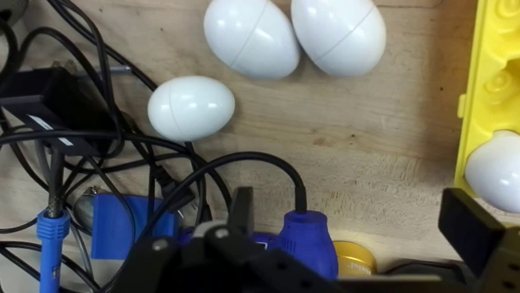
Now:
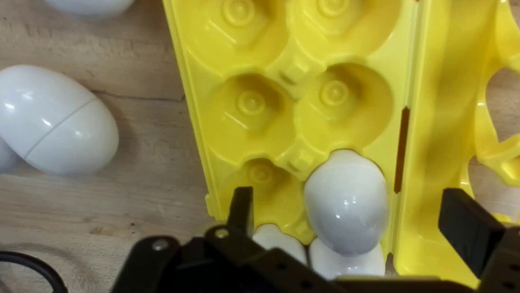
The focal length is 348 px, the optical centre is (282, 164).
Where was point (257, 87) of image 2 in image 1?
out of view
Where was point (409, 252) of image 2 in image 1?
out of view
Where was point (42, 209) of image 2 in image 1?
[279, 121]
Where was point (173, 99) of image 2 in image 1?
[427, 6]
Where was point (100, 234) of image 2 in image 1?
[322, 145]
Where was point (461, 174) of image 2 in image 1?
out of view
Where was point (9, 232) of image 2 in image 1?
[247, 142]
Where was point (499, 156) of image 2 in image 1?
out of view
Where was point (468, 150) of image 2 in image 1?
out of view
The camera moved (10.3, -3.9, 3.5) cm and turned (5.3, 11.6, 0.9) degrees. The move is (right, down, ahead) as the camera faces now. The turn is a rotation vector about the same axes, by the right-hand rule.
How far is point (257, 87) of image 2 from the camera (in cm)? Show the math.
Match in image 1: out of view, so can't triangulate
Estimated depth ≈ 18.5 cm
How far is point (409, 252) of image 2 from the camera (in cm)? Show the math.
Match in image 1: out of view, so can't triangulate
Estimated depth ≈ 23.9 cm
